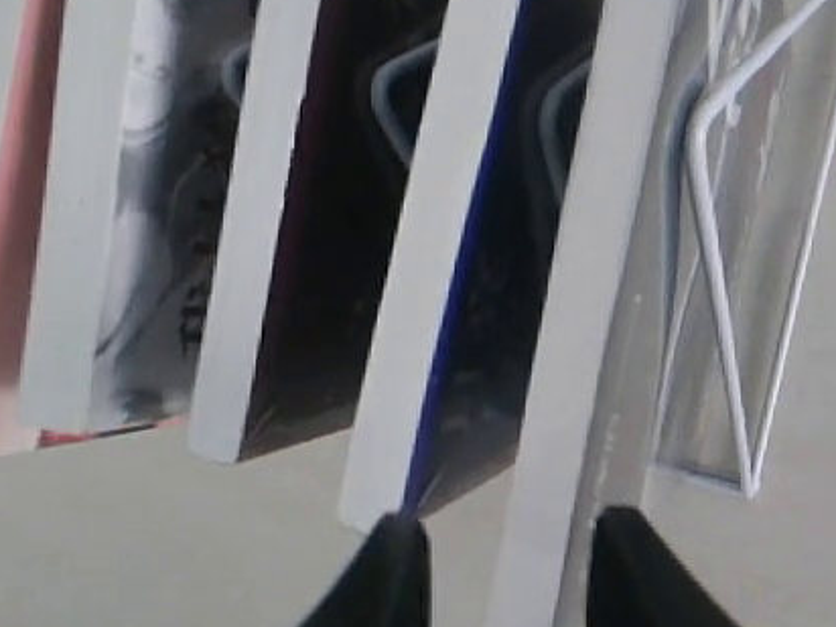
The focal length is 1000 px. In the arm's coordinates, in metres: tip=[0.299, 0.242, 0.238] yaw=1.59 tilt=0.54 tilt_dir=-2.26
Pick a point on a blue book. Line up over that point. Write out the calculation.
Blue book: pixel (437, 279)
Going straight down, the gripper lands at: (796, 410)
Error right in the image ≈ -0.029 m
Error up in the image ≈ 0.039 m
Image right, in the arm's axes = (cos(yaw), sin(yaw)) = (cos(1.59), sin(1.59)) = (-0.019, 1.000)
Image up, in the arm's axes = (-sin(yaw), cos(yaw)) = (-1.000, -0.019)
Move = error right × image right + error up × image up = -0.029 × (-0.019, 1.000) + 0.039 × (-1.000, -0.019) = (-0.038, -0.030) m
New position = tip + move = (0.299, 0.242) + (-0.038, -0.030) = (0.261, 0.212) m
Distance to move = √((-0.038)² + (-0.030)²) = 0.048 m
Lined up before moving (within 0.02 m)? 0.048 ≥ 0.02, so no
